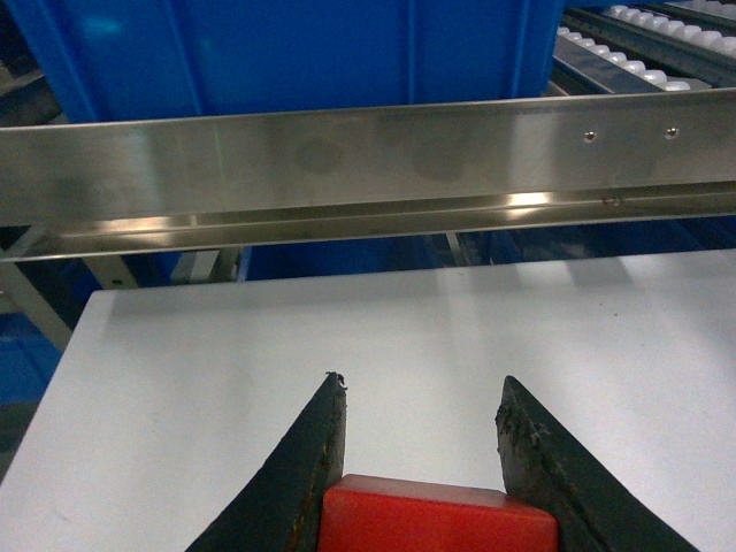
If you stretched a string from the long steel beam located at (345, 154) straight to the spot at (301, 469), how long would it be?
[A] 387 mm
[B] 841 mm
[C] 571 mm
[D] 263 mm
[D] 263 mm
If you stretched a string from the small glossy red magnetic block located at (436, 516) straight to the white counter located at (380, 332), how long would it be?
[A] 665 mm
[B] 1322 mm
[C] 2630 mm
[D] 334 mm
[D] 334 mm
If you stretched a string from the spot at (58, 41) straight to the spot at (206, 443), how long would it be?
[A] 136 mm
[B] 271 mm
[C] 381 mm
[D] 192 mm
[B] 271 mm
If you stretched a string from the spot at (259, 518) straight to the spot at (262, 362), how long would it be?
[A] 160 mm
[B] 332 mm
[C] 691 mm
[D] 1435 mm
[B] 332 mm
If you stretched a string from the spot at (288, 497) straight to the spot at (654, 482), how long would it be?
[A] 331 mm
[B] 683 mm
[A] 331 mm
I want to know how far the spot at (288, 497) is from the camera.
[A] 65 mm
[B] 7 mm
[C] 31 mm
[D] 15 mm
[A] 65 mm
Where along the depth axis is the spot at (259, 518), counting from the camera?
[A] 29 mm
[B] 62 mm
[B] 62 mm
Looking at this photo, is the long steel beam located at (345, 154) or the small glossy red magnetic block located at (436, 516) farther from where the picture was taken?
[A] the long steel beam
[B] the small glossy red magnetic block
[A] the long steel beam
